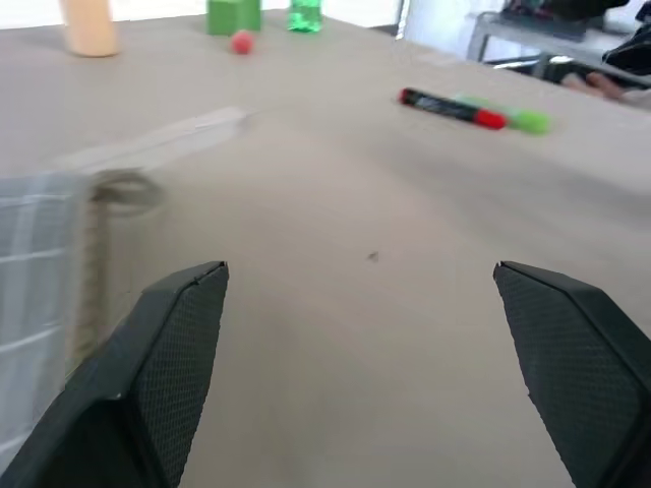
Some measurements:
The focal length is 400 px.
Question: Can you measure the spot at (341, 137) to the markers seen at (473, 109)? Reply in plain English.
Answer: The actual distance between the spot at (341, 137) and the markers seen at (473, 109) is close to 179mm.

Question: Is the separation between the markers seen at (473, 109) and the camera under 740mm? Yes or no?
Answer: Yes.

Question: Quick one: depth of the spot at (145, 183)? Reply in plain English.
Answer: By my estimate, the spot at (145, 183) is 283mm from the camera.

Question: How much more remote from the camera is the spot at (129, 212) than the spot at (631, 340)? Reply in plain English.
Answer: From the camera, the spot at (129, 212) is more distant than the spot at (631, 340) by 192mm.

